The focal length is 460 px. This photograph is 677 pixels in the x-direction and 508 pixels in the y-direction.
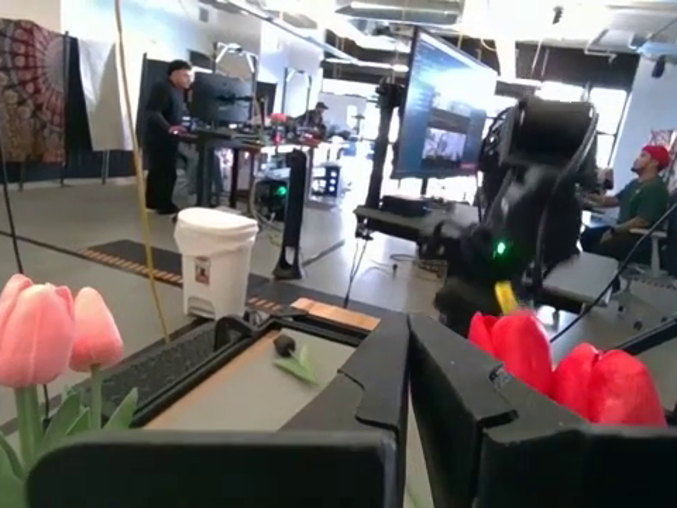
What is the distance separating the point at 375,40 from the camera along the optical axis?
542.6 cm

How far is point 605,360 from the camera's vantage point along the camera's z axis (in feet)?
0.58

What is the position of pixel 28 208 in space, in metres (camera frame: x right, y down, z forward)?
(-2.932, -0.435, 4.447)

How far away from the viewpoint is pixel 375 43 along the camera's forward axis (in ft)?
17.83

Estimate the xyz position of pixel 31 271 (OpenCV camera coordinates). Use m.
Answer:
(-2.024, 0.117, 3.094)

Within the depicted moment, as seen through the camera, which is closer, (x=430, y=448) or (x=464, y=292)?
(x=430, y=448)

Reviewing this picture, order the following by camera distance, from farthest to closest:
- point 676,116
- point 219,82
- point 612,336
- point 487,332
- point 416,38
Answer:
point 676,116
point 219,82
point 612,336
point 416,38
point 487,332

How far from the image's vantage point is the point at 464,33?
5.12 metres

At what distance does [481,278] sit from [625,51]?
5.73 m

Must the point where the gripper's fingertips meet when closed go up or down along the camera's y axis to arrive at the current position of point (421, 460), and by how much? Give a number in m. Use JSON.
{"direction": "down", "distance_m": 0.251}

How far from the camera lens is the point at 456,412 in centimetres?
6.5

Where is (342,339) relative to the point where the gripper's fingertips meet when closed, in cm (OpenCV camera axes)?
(-0.8, 14.2, 76.1)

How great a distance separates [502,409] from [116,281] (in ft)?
11.18

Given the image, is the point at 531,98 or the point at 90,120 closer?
the point at 531,98

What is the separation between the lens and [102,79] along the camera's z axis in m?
5.27

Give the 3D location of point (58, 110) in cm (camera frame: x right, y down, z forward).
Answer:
(-297.2, -152.3, 498.0)

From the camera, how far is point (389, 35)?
5.42 metres

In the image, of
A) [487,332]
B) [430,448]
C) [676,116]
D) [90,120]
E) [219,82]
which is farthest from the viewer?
[90,120]

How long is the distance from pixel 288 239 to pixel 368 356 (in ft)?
11.75

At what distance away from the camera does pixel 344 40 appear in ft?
18.02

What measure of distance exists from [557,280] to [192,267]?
2.06m

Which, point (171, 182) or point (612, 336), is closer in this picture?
point (612, 336)

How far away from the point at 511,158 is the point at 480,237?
0.259ft

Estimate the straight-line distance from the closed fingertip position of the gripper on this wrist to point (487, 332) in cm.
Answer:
12.1

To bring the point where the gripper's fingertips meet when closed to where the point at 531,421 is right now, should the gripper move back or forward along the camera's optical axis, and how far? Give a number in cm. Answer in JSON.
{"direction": "back", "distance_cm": 5.2}

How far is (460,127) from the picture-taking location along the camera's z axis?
1.62 m

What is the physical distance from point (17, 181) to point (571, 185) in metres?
5.69
